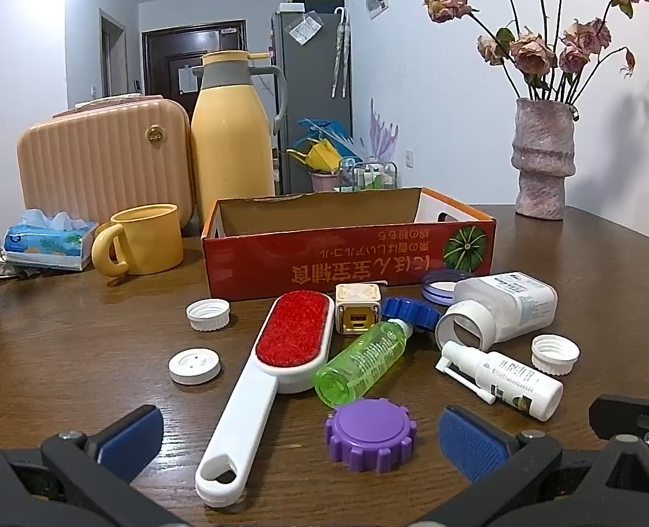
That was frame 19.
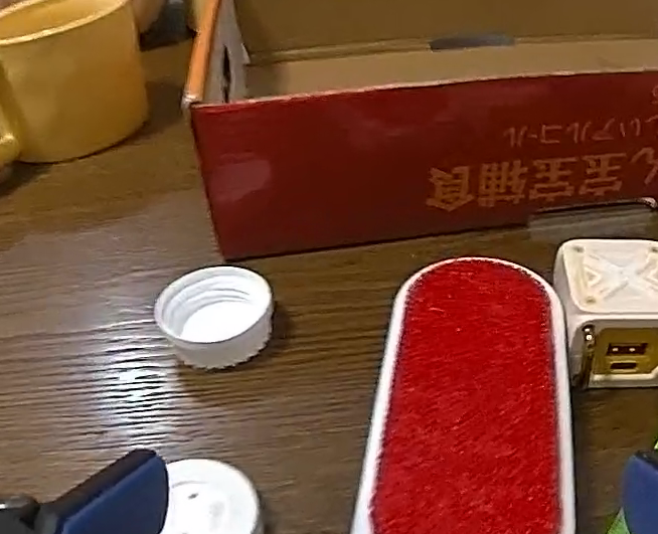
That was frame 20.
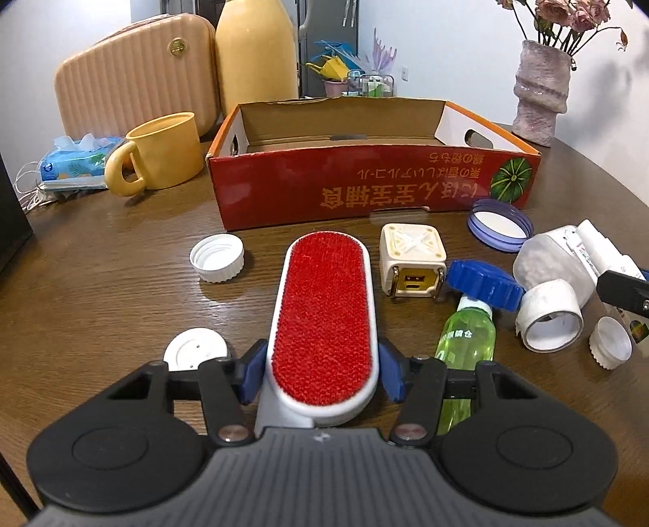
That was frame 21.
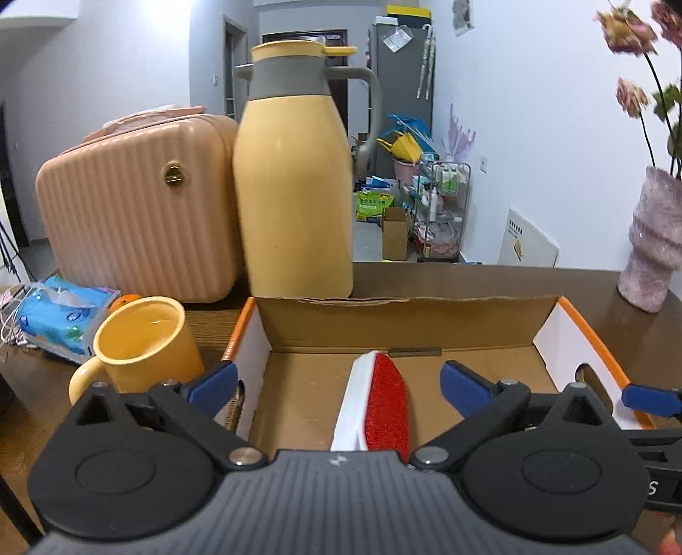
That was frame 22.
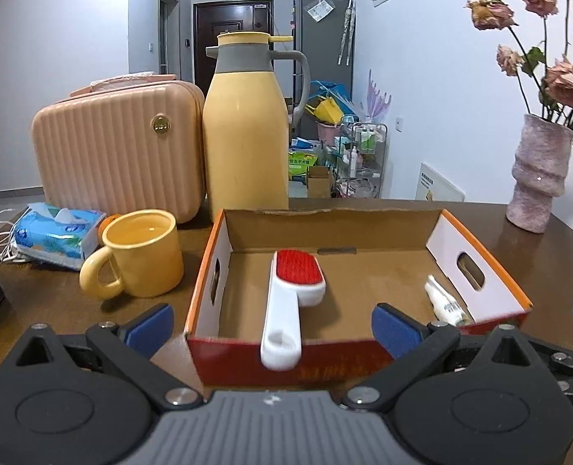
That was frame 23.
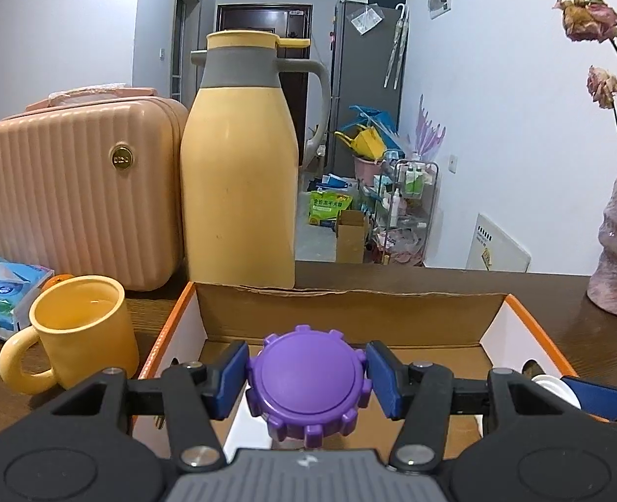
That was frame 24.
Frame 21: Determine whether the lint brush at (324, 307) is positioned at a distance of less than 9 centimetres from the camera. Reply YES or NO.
NO
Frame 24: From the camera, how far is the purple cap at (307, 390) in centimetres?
12.4 centimetres, roughly.
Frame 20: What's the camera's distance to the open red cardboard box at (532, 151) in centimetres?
About 28.8 centimetres.
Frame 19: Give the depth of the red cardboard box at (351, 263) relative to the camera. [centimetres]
45.7 centimetres from the camera.
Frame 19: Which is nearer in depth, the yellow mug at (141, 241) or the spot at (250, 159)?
That would be the yellow mug at (141, 241).
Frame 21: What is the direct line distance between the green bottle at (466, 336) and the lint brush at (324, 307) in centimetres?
Looks like 7.6 centimetres.
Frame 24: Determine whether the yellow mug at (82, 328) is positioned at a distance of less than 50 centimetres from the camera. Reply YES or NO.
YES
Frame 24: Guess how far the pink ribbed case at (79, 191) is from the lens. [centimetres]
36.0 centimetres.
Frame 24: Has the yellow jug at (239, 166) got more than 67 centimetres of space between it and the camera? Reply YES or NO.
NO
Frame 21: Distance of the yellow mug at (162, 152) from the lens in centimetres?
The yellow mug at (162, 152) sits about 30.4 centimetres away.
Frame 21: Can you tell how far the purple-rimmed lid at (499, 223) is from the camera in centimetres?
The purple-rimmed lid at (499, 223) sits about 26.2 centimetres away.
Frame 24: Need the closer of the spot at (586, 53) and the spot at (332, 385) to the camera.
I'd say the spot at (332, 385).
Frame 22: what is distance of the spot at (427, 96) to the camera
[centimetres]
239.2 centimetres or so.
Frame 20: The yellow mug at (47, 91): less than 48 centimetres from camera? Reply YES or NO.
YES
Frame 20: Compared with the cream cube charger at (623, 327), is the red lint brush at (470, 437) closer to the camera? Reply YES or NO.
YES
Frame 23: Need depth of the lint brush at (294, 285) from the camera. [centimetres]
Its depth is about 28.9 centimetres.
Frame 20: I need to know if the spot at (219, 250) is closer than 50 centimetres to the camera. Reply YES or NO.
YES
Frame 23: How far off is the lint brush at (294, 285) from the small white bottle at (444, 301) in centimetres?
They're about 17.5 centimetres apart.
